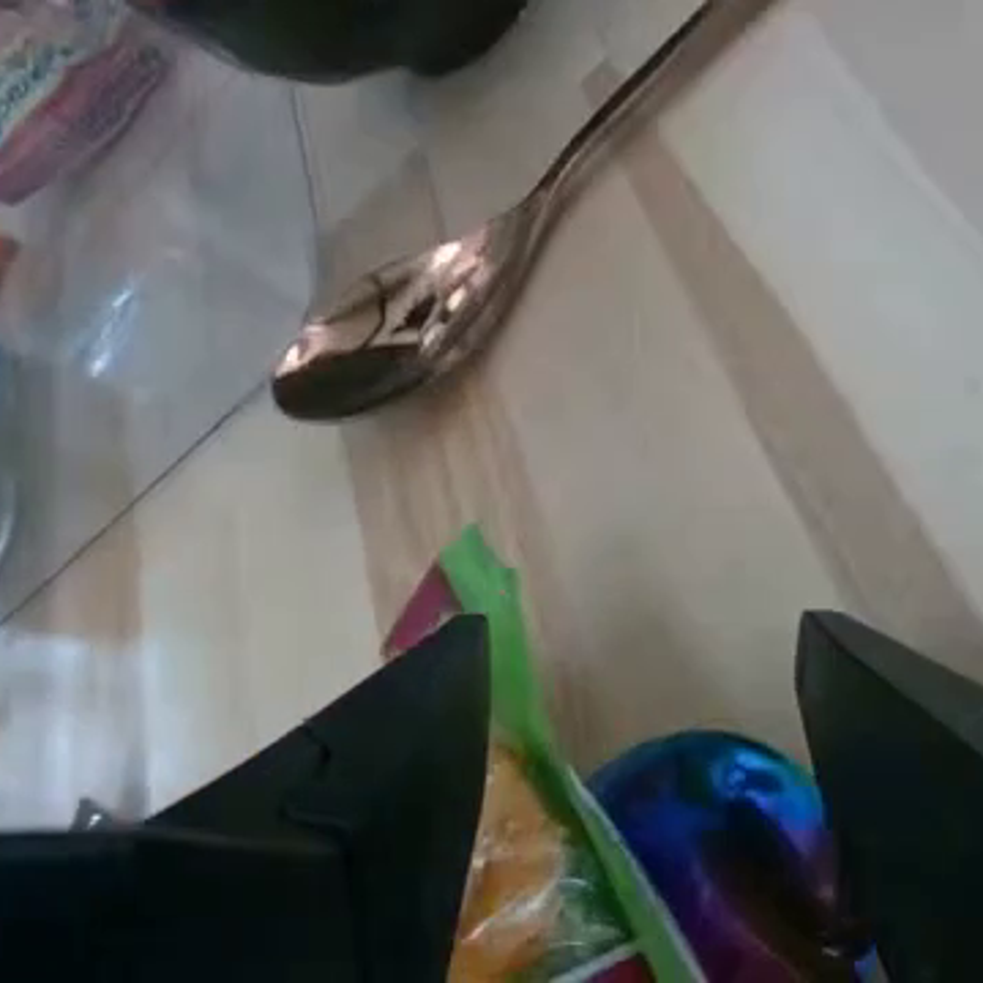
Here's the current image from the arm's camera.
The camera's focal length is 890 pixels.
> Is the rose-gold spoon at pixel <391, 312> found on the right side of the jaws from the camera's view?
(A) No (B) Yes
(A)
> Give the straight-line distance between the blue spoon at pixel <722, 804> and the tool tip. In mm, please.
22 mm.
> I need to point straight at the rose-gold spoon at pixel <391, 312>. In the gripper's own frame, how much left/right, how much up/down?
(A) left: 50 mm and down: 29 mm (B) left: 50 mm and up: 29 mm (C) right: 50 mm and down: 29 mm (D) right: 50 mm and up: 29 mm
(B)
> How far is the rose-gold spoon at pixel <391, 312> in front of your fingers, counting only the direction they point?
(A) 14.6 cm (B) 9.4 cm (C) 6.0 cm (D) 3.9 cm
(B)
